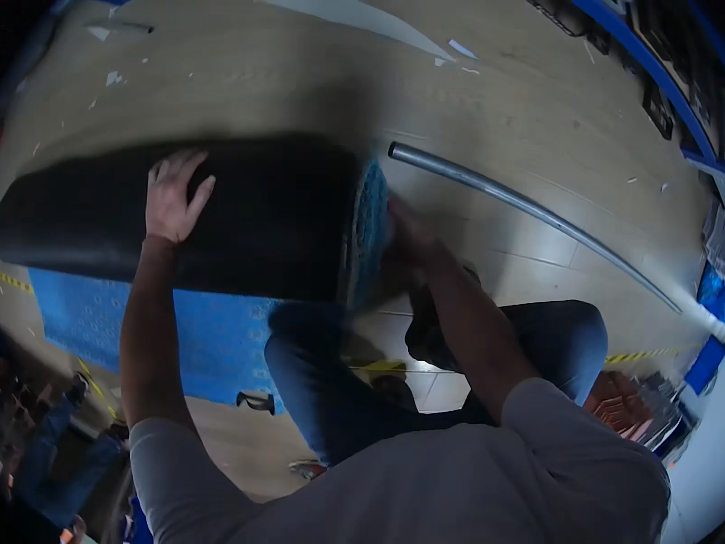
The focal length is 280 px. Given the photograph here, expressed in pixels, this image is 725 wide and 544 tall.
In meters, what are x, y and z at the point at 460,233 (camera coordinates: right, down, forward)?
(0.223, -0.089, 0.610)

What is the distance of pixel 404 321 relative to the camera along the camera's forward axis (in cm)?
67.7

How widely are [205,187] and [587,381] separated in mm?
571

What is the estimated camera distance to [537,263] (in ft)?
2.09

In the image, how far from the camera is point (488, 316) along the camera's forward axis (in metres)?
0.35

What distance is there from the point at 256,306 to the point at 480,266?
1.797ft

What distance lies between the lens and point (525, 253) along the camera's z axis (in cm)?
63.9

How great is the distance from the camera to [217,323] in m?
0.67

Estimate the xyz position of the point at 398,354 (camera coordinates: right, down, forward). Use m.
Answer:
(0.096, 0.223, 0.728)

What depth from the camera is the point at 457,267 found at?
0.39 metres

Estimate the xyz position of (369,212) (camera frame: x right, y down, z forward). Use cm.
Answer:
(0.9, -7.7, 35.4)

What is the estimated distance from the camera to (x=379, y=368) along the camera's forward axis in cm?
74.1

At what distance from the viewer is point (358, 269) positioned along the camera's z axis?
37.4cm

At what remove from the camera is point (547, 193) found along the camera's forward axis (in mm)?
520
